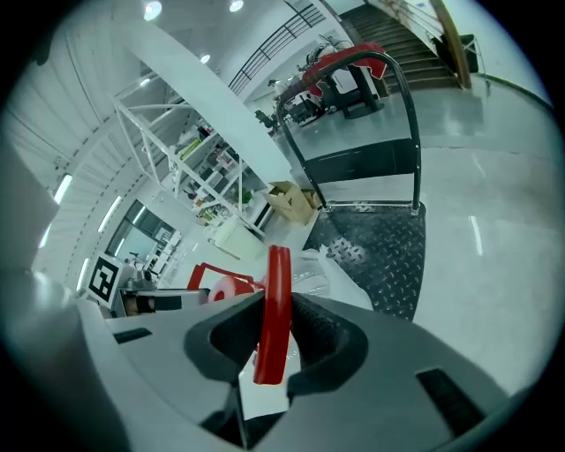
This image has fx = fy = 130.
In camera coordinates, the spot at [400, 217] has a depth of 0.507m.
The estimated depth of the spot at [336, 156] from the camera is 0.498m.
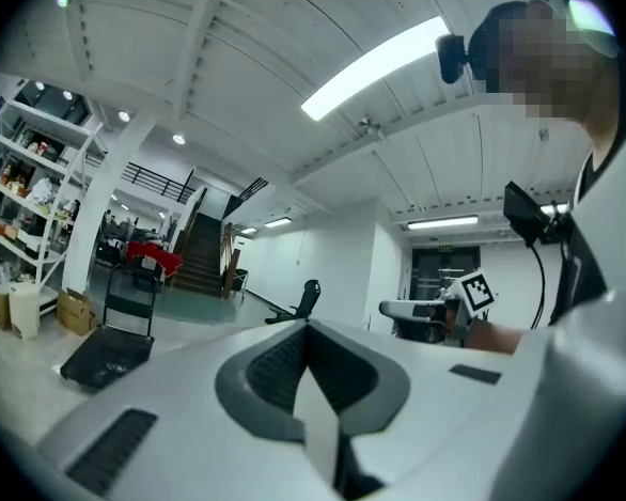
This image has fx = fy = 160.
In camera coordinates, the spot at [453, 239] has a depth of 3.332m.
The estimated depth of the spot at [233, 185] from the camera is 7.822m.
